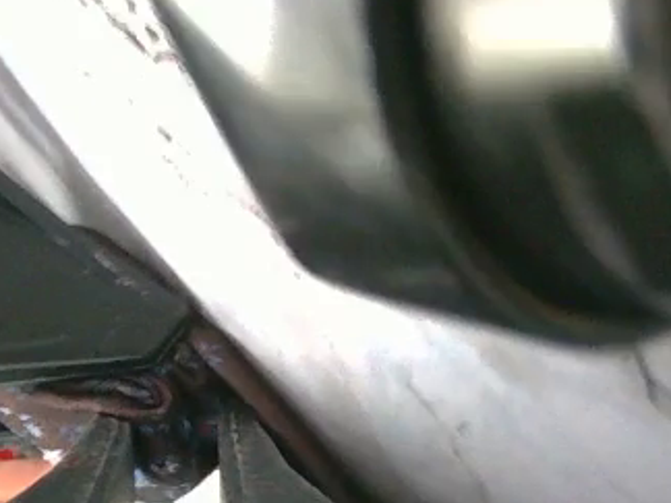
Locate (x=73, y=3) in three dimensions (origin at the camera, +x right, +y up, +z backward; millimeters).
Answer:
(-35, 34, -108)

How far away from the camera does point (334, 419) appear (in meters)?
0.123

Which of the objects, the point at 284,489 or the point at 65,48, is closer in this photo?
the point at 284,489

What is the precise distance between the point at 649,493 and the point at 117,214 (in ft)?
0.342

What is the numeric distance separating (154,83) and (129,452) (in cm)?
6.4

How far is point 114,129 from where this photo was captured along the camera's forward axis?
123 mm

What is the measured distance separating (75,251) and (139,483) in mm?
45

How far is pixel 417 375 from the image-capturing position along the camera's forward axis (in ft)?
0.312

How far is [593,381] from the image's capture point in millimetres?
72

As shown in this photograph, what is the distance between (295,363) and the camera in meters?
0.122

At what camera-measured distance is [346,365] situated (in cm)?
10.8

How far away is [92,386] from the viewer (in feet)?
0.451

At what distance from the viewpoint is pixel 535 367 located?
0.252 ft

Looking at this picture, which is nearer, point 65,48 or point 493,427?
point 493,427

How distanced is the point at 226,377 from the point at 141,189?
0.035 metres

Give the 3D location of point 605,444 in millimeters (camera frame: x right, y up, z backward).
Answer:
(24, -17, -76)

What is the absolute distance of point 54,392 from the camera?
138 mm

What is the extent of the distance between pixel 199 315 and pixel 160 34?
6.2 centimetres

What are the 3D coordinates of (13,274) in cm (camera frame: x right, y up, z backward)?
(-5.6, -0.4, -13.5)

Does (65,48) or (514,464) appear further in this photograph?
(65,48)

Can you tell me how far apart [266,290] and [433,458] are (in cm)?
3.2
